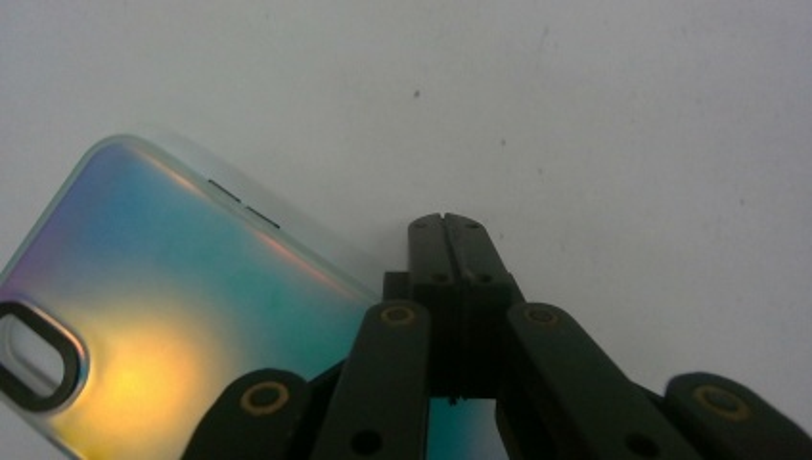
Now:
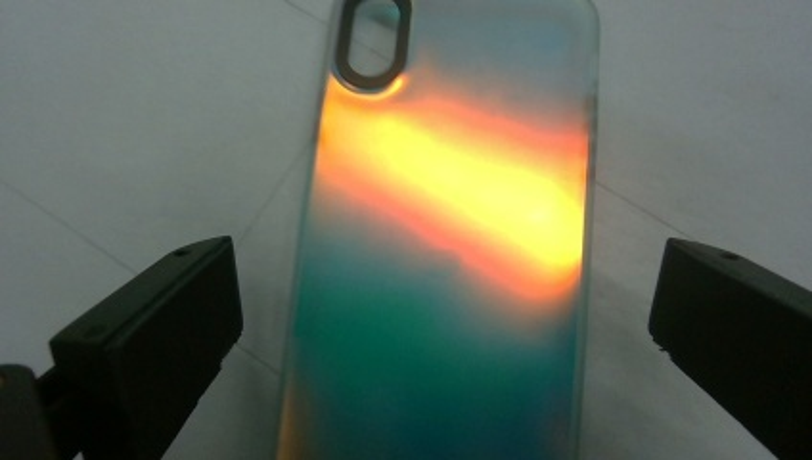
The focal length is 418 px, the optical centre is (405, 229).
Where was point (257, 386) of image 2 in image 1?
out of view
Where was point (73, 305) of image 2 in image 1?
out of view
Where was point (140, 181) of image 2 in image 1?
out of view
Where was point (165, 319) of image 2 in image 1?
out of view
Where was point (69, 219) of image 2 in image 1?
out of view
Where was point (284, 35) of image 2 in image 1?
out of view
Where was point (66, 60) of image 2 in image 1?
out of view
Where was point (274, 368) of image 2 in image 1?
out of view
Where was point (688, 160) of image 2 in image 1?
out of view
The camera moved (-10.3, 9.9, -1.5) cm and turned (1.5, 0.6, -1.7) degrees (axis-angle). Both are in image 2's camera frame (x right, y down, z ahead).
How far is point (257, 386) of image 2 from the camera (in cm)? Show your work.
Match in image 1: out of view, so can't triangulate
Estimated depth ≈ 11.7 cm
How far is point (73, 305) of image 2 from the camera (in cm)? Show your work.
Match in image 1: out of view, so can't triangulate
Estimated depth ≈ 12.1 cm
